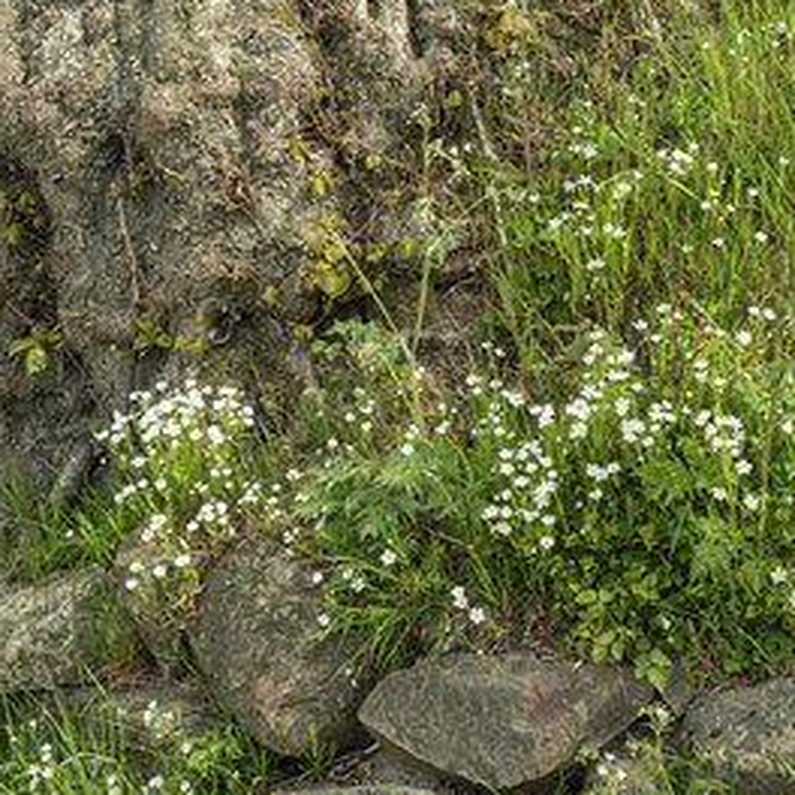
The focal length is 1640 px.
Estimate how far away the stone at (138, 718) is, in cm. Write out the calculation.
Endpoints: (80, 729), (213, 710)
Actual size ≈ 27.2 cm
Size in the image = √((213 − 80)² + (729 − 710)²) = 134 px
Depth = focal length × actual size / size in the image = 1640 × 27.2 / 134 = 332.9 cm
